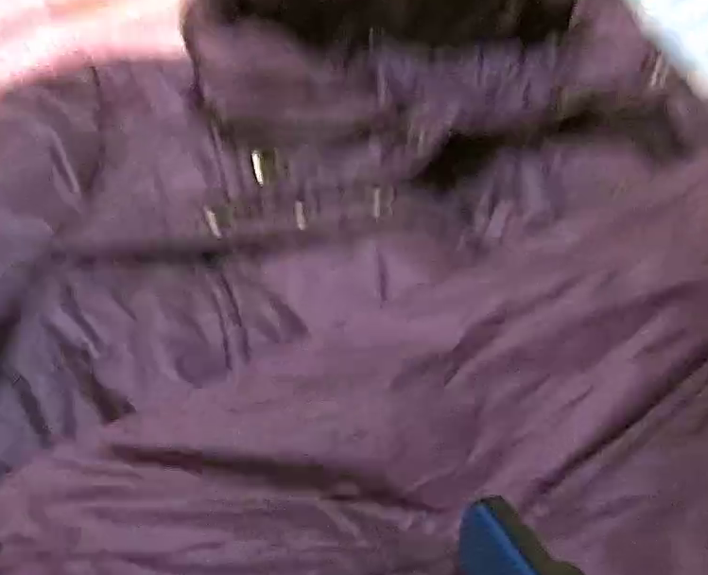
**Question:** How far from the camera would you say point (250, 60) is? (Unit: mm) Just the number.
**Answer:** 220

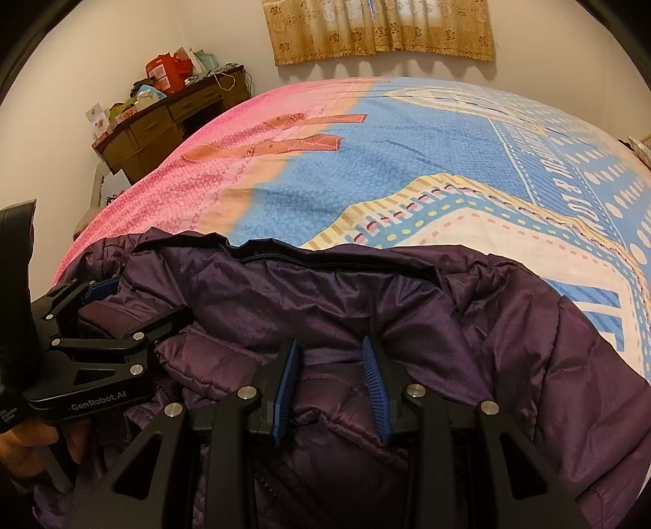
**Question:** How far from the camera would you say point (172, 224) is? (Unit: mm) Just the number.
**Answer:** 213

